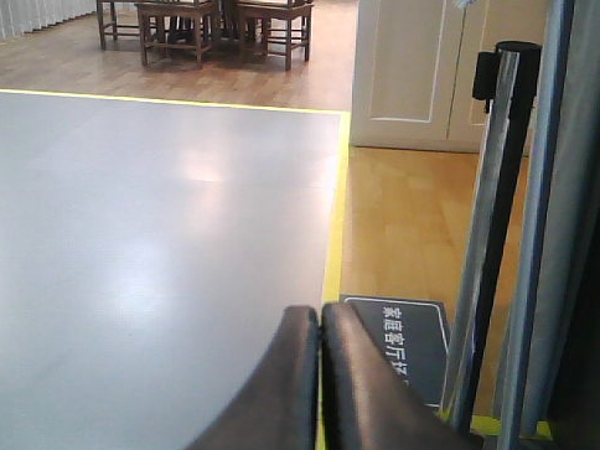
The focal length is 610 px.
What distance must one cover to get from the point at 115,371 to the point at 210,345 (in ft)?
0.761

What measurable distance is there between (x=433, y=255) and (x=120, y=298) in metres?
0.965

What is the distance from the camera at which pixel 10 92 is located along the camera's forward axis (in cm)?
355.3

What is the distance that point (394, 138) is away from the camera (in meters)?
2.748

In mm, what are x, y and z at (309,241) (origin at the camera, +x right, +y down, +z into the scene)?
(31, 54, 2047)

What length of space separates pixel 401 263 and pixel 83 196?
4.076ft

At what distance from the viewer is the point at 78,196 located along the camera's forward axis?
236.1cm

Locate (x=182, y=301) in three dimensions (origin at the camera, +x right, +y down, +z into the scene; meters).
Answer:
(-0.330, 0.216, 1.750)

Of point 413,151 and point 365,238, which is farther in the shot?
point 413,151

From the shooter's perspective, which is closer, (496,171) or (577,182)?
(496,171)

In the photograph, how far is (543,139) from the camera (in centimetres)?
61.9

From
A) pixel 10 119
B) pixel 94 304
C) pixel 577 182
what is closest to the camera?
pixel 577 182

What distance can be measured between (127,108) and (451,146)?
1.738m

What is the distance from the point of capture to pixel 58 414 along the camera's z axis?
1.390 m

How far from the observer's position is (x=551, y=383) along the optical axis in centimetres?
125.5

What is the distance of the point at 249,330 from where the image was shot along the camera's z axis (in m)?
1.651

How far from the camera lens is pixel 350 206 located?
2299 mm

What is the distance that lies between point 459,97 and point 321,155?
2.181 ft

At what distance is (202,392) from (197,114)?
2.073 metres

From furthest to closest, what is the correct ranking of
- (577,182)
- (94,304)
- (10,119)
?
(10,119) → (94,304) → (577,182)

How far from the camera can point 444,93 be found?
104.88 inches

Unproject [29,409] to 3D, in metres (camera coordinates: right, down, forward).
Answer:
(-0.596, 0.406, 1.400)

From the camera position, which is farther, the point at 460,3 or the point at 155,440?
the point at 155,440
